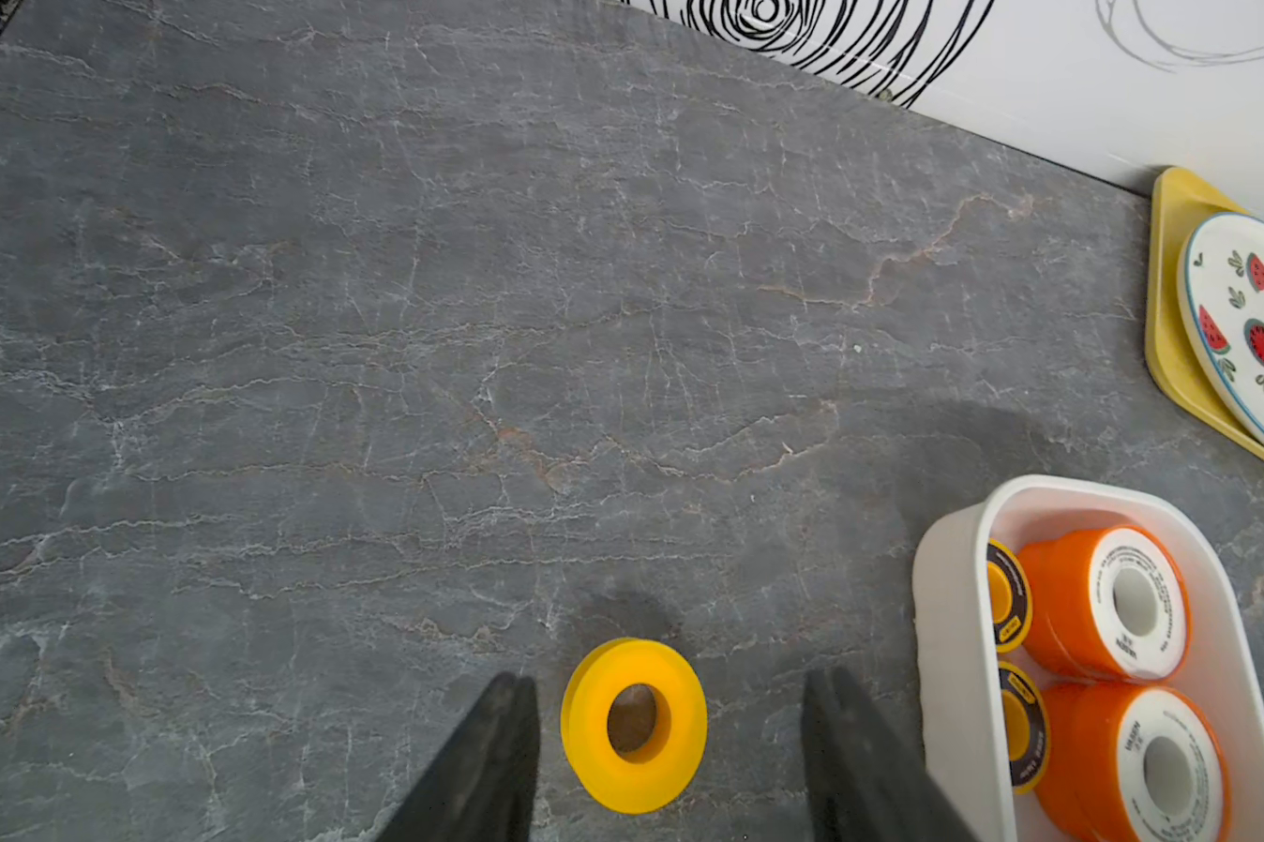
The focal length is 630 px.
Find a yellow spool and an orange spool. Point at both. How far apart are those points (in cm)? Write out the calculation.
Yellow spool: pixel (634, 781), depth ≈ 24.7 cm
Orange spool: pixel (1135, 792), depth ≈ 28.5 cm
Gap across the image ≈ 22.7 cm
Depth gap = 28.5 − 24.7 = 3.8 cm
Distance = √(gap across the image² + depth gap²) = √(22.7² + 3.8²) = 23.0 cm
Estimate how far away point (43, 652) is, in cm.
22.6
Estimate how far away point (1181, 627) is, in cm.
32.7
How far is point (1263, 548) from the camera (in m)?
0.436
